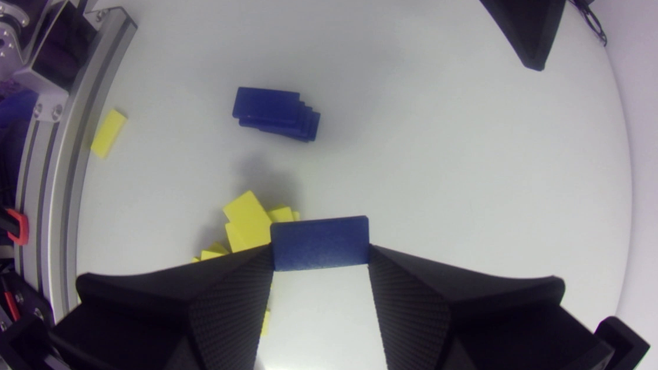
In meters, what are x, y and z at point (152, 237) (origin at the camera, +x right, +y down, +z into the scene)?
(-0.136, 0.041, 0.173)

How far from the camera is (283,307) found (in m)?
0.18

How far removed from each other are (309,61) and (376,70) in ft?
0.19

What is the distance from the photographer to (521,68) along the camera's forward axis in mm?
241

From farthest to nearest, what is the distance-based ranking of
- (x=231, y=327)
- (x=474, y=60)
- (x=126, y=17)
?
(x=474, y=60) > (x=126, y=17) > (x=231, y=327)

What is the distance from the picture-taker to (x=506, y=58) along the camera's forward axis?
0.781 ft

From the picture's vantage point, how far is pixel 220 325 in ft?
0.23

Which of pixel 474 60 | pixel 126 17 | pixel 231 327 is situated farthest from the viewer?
pixel 474 60

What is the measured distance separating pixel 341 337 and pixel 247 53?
24.1 centimetres

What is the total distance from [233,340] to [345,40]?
0.752ft

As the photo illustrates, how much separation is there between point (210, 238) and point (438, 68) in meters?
0.24

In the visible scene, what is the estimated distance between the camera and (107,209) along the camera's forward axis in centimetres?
16.8

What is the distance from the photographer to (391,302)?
9.7 cm

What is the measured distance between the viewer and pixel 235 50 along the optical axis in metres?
0.20

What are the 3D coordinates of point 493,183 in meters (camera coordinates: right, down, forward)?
(0.152, -0.001, 0.216)

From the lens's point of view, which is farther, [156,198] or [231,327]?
[156,198]

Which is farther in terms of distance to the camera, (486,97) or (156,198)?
(486,97)

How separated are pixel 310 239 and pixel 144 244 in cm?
14.0

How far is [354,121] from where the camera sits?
0.20m

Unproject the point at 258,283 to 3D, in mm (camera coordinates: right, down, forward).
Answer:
(-31, 43, 110)

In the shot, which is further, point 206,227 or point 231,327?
point 206,227

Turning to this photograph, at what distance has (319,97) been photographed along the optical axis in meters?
0.20

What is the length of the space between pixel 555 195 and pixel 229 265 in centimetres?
33.1
